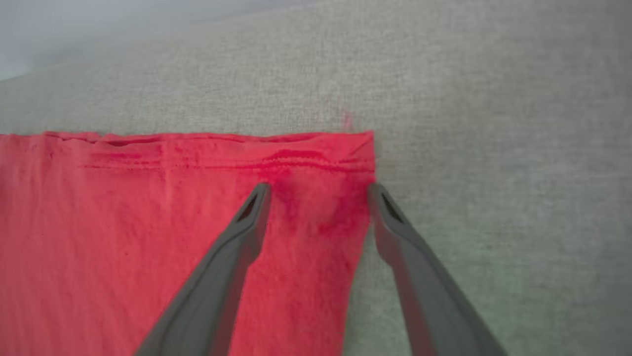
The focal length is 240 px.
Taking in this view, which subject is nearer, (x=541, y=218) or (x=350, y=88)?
(x=541, y=218)

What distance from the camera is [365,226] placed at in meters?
0.117

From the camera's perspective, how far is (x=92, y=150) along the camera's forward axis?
0.172m

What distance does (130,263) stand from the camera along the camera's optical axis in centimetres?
14.6

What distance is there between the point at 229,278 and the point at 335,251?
0.062 meters

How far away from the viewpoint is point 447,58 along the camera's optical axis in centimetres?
12.6

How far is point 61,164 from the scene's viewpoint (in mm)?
180

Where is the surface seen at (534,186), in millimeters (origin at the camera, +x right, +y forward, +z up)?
(98, 103, -5)

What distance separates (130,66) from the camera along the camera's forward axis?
19.0 cm

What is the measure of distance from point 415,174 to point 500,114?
0.050 metres

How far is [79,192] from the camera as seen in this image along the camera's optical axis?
168 mm

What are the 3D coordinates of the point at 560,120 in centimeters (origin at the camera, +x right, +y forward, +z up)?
(11.5, 10.7, 2.5)

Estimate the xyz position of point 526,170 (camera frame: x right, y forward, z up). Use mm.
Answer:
(96, 105, 2)

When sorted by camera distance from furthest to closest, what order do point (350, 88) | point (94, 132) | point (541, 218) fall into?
1. point (94, 132)
2. point (350, 88)
3. point (541, 218)

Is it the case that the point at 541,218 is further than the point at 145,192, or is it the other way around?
the point at 145,192

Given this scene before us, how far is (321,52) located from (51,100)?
263 mm

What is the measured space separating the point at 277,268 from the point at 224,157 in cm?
6.9

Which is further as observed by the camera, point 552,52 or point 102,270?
point 102,270

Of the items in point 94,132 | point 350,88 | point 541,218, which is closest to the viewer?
point 541,218

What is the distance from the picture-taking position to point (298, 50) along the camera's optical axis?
0.150m

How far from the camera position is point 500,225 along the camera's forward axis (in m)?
0.103

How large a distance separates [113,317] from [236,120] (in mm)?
144

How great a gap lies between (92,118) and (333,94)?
0.650 ft
